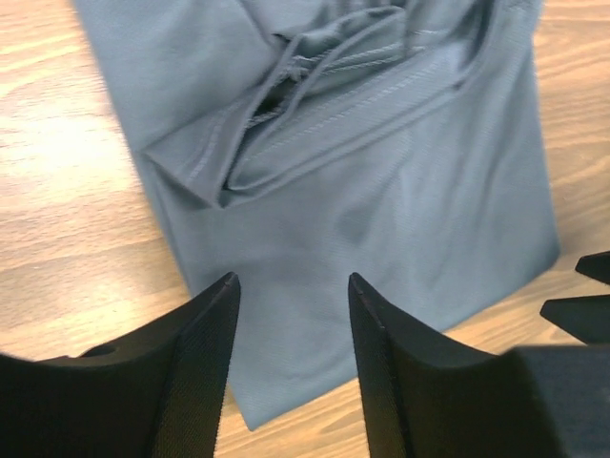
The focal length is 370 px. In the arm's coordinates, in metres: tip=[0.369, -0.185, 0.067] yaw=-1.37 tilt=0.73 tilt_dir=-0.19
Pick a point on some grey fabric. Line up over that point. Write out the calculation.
Grey fabric: at (316, 140)
Where the gripper would land: (269, 255)
Offset right in the image: about 0.020 m
Offset up in the image: about 0.055 m
Image right, in the arm's axes = (cos(yaw), sin(yaw)) = (cos(-1.37), sin(-1.37)) = (0.199, -0.980)
Image up, in the arm's axes = (-sin(yaw), cos(yaw)) = (0.980, 0.199)
Move = offset right * image right + offset up * image up = 0.020 * (0.199, -0.980) + 0.055 * (0.980, 0.199) = (0.058, -0.009) m
Target = tip + move = (0.369, -0.185) + (0.058, -0.009) = (0.427, -0.194) m
Distance to move = sqrt(0.058^2 + (-0.009)^2) = 0.059 m
Lined up before moving (within 0.02 m)? 0.059 >= 0.02, so no
